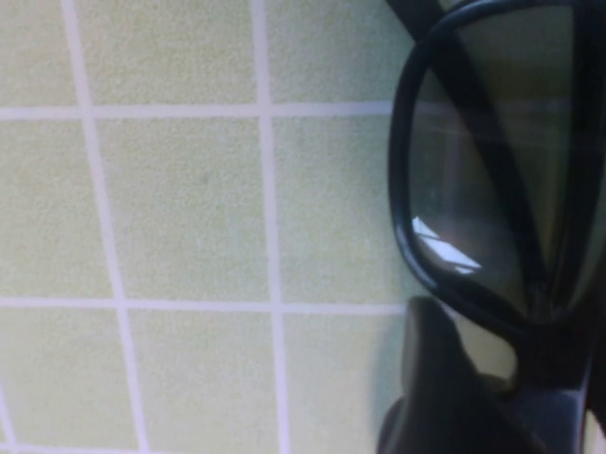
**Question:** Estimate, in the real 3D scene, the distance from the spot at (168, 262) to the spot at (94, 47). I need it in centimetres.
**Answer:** around 5.4 cm

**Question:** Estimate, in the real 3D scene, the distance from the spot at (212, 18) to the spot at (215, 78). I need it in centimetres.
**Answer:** around 1.3 cm

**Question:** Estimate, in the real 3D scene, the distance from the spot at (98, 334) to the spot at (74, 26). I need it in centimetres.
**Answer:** around 7.9 cm

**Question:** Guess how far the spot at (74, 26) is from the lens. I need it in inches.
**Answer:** around 5.1 in

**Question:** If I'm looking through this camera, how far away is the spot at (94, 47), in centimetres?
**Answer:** around 13.2 cm

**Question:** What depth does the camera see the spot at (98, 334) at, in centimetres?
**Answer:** around 15.8 cm

